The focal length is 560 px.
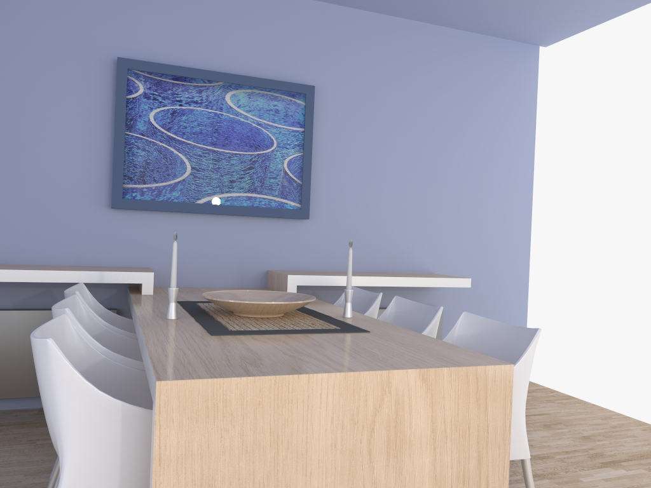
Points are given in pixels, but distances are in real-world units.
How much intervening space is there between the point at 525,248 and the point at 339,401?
349 cm

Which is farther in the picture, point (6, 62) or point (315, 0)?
point (315, 0)

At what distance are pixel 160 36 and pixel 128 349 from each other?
2.08 m

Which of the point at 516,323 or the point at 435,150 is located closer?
the point at 435,150

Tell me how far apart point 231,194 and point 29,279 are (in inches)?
50.1

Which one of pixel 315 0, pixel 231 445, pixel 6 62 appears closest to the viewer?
pixel 231 445

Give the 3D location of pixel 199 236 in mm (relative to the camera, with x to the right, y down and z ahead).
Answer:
(-811, -51, 3621)

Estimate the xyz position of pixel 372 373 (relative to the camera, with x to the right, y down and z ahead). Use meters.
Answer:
(0.12, 0.34, 1.48)

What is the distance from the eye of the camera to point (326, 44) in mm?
3900

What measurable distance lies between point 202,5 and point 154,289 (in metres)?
1.82

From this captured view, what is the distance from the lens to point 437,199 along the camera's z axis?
13.9 ft

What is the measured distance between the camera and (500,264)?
4.46 m

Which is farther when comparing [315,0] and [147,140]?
[315,0]

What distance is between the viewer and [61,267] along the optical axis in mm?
3140

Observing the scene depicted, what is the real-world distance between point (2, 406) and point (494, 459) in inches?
113

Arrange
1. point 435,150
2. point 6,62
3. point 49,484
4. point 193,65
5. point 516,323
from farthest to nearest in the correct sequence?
point 516,323 → point 435,150 → point 193,65 → point 6,62 → point 49,484

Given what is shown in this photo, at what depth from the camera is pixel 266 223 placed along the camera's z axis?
3776 millimetres

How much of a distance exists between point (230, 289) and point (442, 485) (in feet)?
7.40

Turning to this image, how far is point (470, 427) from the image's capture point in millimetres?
1595

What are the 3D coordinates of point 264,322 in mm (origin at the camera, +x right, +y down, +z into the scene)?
(-241, 311, 2236)

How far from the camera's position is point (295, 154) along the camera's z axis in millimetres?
3767

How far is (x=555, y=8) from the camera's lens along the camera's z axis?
3.83 m

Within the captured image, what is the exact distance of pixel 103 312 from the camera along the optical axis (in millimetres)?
2873
